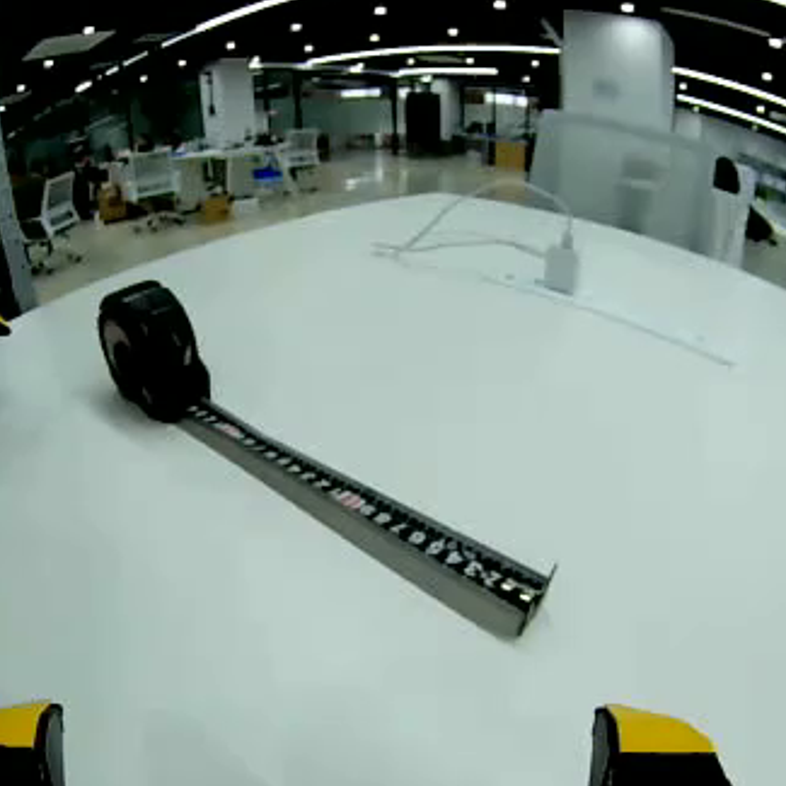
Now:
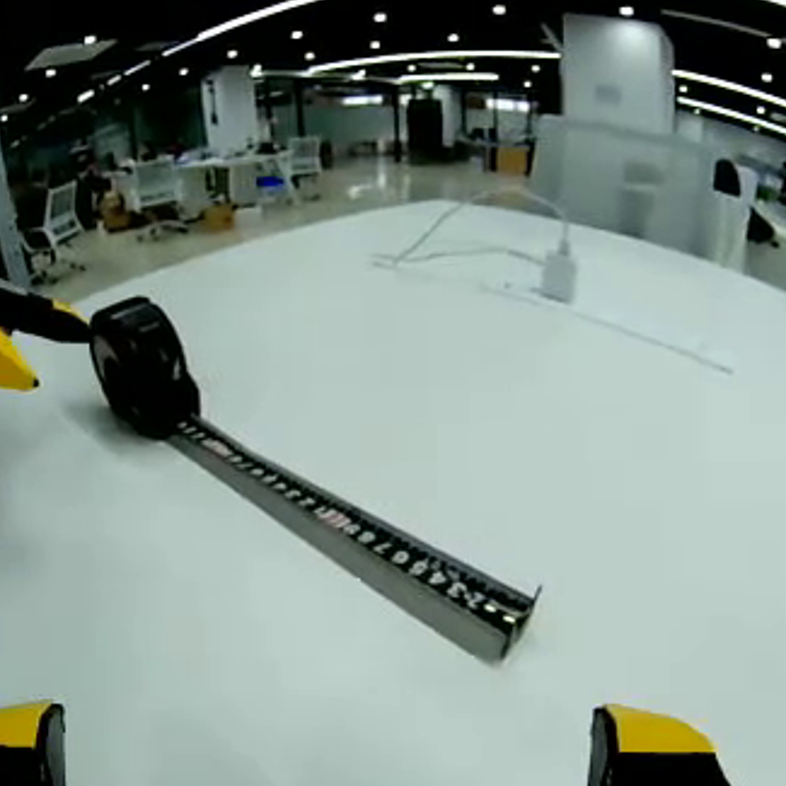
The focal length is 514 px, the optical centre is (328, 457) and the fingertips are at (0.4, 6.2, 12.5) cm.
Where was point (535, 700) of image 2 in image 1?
[546, 681]
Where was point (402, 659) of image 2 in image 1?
[413, 641]
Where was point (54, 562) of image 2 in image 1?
[59, 548]
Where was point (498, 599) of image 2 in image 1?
[514, 578]
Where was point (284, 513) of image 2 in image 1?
[298, 495]
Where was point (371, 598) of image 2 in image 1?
[385, 577]
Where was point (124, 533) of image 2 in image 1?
[131, 518]
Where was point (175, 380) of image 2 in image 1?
[186, 365]
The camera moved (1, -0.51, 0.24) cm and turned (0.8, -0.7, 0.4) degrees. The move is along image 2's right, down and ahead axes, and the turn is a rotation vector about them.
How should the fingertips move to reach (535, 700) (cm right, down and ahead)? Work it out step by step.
Match in image 1: (546, 681)
Lens distortion: too large to triangulate
Depth by eye: about 16.2 cm
Right of the camera: about 7.6 cm
Down from the camera: about 8.9 cm
Offset = (right, down, depth) - fingertips = (7.6, 8.9, 16.2) - (0.4, 6.2, 12.5) = (7.2, 2.7, 3.7) cm
Between the fingers? no
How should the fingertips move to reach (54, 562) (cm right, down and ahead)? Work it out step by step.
Match in image 1: (59, 548)
Lens distortion: too large to triangulate
Depth by eye: about 23.1 cm
Right of the camera: about -13.9 cm
Down from the camera: about 5.3 cm
Offset = (right, down, depth) - fingertips = (-13.9, 5.3, 23.1) - (0.4, 6.2, 12.5) = (-14.3, -0.9, 10.6) cm
Between the fingers? no
